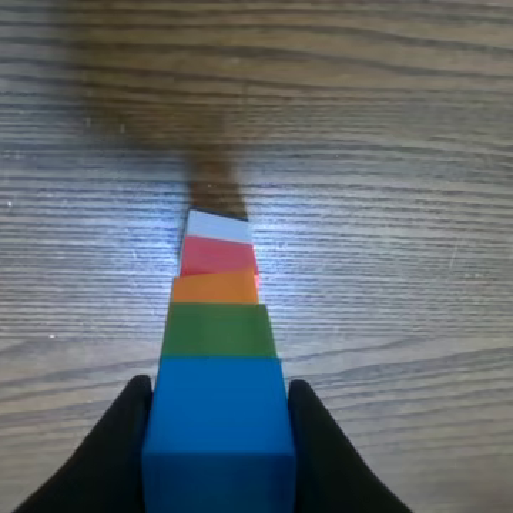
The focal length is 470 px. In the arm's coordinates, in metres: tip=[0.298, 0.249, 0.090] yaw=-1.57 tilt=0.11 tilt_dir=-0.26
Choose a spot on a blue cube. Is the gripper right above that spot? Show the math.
Blue cube: at (218, 406)
Spot straight below the gripper: (218, 404)
Gap right in the picture ≈ 0.000 m
Gap up in the picture ≈ 0.010 m
Picture right, in the arm's axes = (cos(yaw), sin(yaw)) = (cos(-1.57), sin(-1.57)) = (0.001, -1.000)
Picture up, in the arm's axes = (-sin(yaw), cos(yaw)) = (1.000, 0.001)
Move = gap right × picture right + gap up × picture up = 0.000 × (0.001, -1.000) + 0.010 × (1.000, 0.001) = (0.010, 0.000) m
Goal = tip + move = (0.298, 0.249) + (0.010, 0.000) = (0.308, 0.249) m
Length of the move = √(0.010² + 0.000²) = 0.010 m
Lined up (within 0.02 m)? 0.010 < 0.02, so yes
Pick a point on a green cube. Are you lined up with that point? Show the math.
Green cube: at (218, 331)
Spot straight below the gripper: (218, 404)
Gap right in the picture ≈ 0.000 m
Gap up in the picture ≈ 0.010 m
Picture right, in the arm's axes = (cos(yaw), sin(yaw)) = (cos(-1.57), sin(-1.57)) = (0.001, -1.000)
Picture up, in the arm's axes = (-sin(yaw), cos(yaw)) = (1.000, 0.001)
Move = gap right × picture right + gap up × picture up = 0.000 × (0.001, -1.000) + 0.010 × (1.000, 0.001) = (0.010, 0.000) m
Goal = tip + move = (0.298, 0.249) + (0.010, 0.000) = (0.308, 0.249) m
Length of the move = √(0.010² + 0.000²) = 0.010 m
Lined up (within 0.02 m)? 0.010 < 0.02, so yes
